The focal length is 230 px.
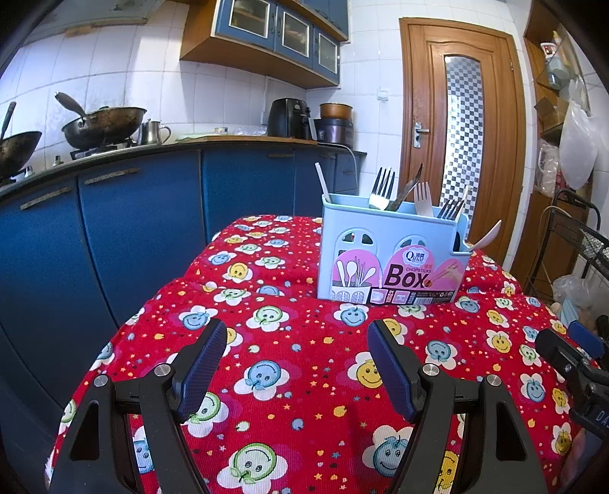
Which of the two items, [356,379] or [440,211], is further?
[440,211]

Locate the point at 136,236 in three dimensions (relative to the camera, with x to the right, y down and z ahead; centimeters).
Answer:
(-44.8, -6.6, 53.4)

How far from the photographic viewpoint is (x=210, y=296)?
257 mm

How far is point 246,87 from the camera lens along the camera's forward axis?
3.730 feet

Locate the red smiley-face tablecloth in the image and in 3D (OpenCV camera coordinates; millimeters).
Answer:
(297, 342), at (-2, 73, 201)

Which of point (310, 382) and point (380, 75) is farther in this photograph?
point (380, 75)

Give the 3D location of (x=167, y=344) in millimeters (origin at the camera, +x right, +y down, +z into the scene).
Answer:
(-120, 77, 181)

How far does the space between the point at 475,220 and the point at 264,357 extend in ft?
5.256

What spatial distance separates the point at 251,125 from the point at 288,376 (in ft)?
4.891

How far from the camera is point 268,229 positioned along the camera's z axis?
480 millimetres

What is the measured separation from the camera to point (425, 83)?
41.33 inches

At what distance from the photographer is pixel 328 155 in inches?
46.66

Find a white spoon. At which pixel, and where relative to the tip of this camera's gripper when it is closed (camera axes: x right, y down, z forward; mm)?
[487, 238], offset (214, -60, 72)

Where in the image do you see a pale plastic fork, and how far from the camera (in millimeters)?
(423, 200), 260 millimeters

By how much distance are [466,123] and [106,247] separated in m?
1.858

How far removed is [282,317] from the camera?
9.12 inches

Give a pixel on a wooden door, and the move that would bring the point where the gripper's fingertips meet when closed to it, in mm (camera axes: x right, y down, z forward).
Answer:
(461, 133), offset (1028, -842, 939)

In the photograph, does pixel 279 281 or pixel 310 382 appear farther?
pixel 279 281

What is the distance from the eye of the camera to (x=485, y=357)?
0.535ft

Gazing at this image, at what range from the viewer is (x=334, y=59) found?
1232 millimetres

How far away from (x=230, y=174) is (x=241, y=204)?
123mm
